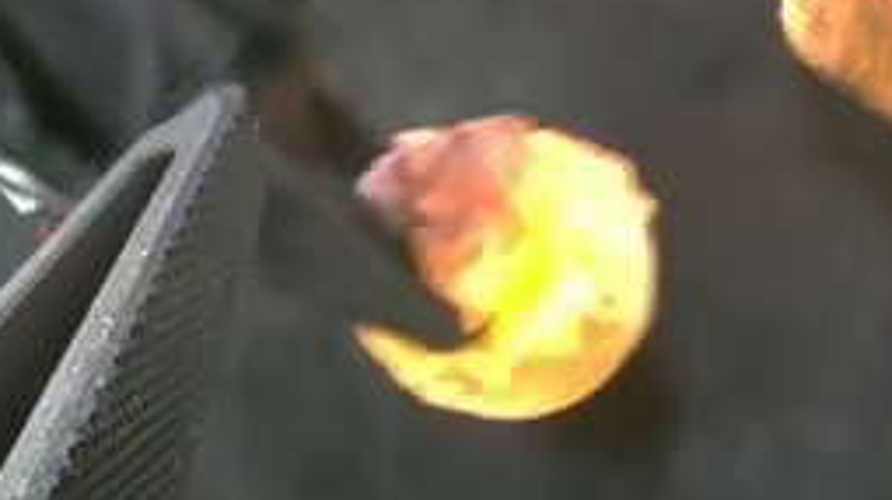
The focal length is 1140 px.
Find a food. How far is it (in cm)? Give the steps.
Position in the image: (519, 208)
Opposite edges: (508, 117), (508, 417)
Size in the image = 417 - 117 = 300 px
Physical size ≈ 7.3 cm
Depth = focal length × physical size / size in the image = 1140 × 7.3 / 300 = 27.7 cm
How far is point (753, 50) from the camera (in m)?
0.380
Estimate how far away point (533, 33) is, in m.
0.396
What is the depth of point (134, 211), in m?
0.107
